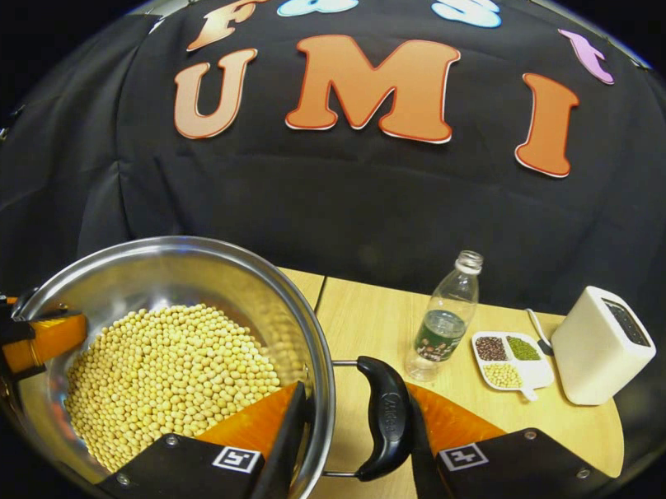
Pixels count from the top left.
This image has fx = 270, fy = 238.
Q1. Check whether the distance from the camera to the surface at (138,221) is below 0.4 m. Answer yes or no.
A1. no

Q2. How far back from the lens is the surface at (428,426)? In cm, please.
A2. about 7.4 cm

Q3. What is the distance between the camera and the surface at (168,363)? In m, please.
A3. about 0.152 m

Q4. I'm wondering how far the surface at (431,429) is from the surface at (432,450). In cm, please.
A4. about 1.4 cm

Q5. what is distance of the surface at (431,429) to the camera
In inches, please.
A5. about 2.8 in

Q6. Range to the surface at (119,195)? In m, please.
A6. about 0.702 m

